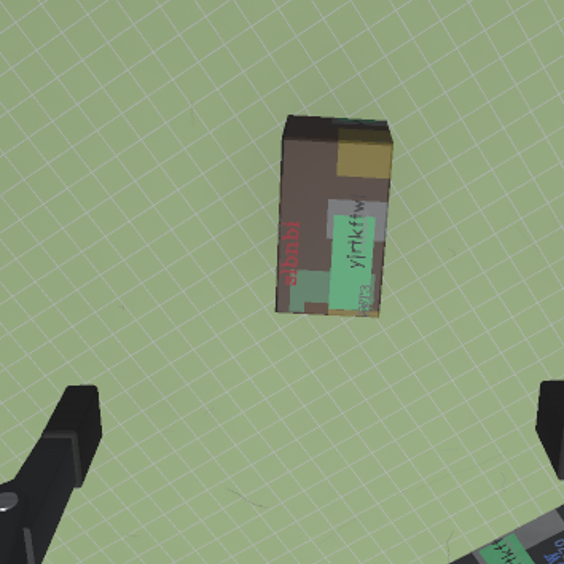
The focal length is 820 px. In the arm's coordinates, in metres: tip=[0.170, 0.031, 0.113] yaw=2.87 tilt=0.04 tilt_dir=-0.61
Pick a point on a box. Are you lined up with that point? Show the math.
Box: at (333, 215)
Spot straight below the gripper: (325, 251)
Error right in the picture ≈ 0.003 m
Error up in the picture ≈ 0.013 m
Picture right, in the arm's axes = (cos(yaw), sin(yaw)) = (cos(2.87), sin(2.87)) = (-0.963, 0.268)
Picture up, in the arm's axes = (-sin(yaw), cos(yaw)) = (-0.268, -0.963)
Move = error right × picture right + error up × picture up = 0.003 × (-0.963, 0.268) + 0.013 × (-0.268, -0.963) = (-0.006, -0.012) m
Target = tip + move = (0.170, 0.031) + (-0.006, -0.012) = (0.164, 0.019) m
Distance to move = √((-0.006)² + (-0.012)²) = 0.013 m
Lined up (within 0.02 m)? 0.013 < 0.02, so yes
